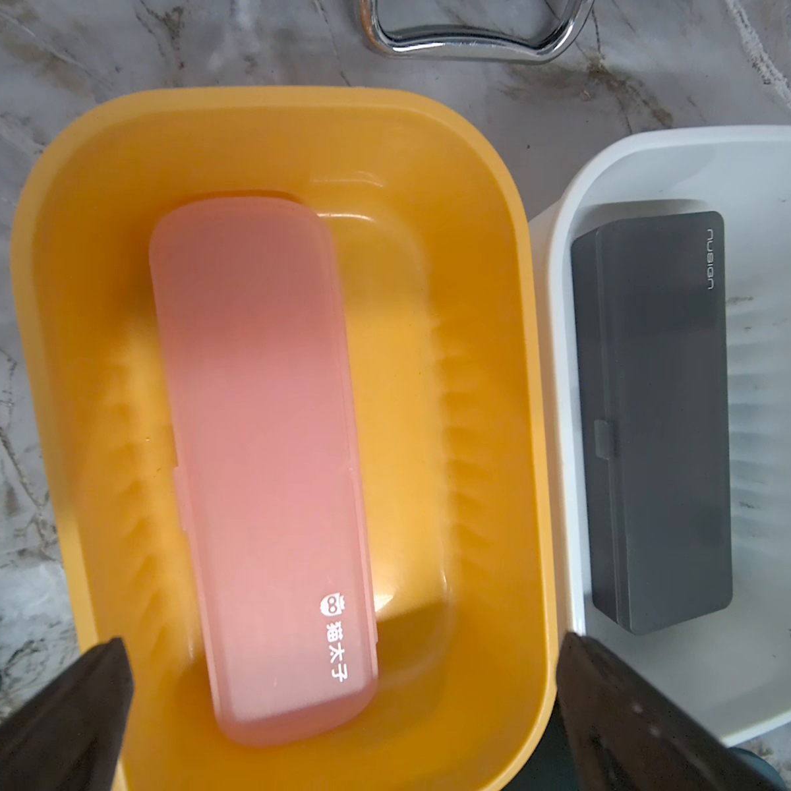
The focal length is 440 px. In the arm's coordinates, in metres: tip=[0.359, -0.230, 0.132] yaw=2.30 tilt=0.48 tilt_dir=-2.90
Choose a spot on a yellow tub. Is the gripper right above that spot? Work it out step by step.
Yellow tub: at (380, 157)
Going straight down, the gripper lands at: (291, 529)
Error right in the picture ~ 0.030 m
Error up in the picture ~ 0.133 m
Picture right, in the arm's axes = (cos(yaw), sin(yaw)) = (cos(2.30), sin(2.30)) = (-0.666, 0.746)
Picture up, in the arm's axes = (-sin(yaw), cos(yaw)) = (-0.746, -0.666)
Move = error right * picture right + error up * picture up = 0.030 * (-0.666, 0.746) + 0.133 * (-0.746, -0.666) = (-0.119, -0.066) m
Goal = tip + move = (0.359, -0.230) + (-0.119, -0.066) = (0.240, -0.296) m
Distance to move = sqrt((-0.119)**2 + (-0.066)**2) = 0.136 m
Lined up (within 0.02 m)? 0.136 >= 0.02, so no
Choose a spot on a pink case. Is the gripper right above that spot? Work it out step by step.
Pink case: at (248, 298)
Going straight down, the gripper lands at: (291, 529)
Error right in the picture ~ -0.016 m
Error up in the picture ~ 0.088 m
Picture right, in the arm's axes = (cos(yaw), sin(yaw)) = (cos(2.30), sin(2.30)) = (-0.666, 0.746)
Picture up, in the arm's axes = (-sin(yaw), cos(yaw)) = (-0.746, -0.666)
Move = error right * picture right + error up * picture up = -0.016 * (-0.666, 0.746) + 0.088 * (-0.746, -0.666) = (-0.055, -0.071) m
Goal = tip + move = (0.359, -0.230) + (-0.055, -0.071) = (0.304, -0.301) m
Distance to move = sqrt((-0.055)**2 + (-0.071)**2) = 0.090 m
Lined up (within 0.02 m)? 0.090 >= 0.02, so no
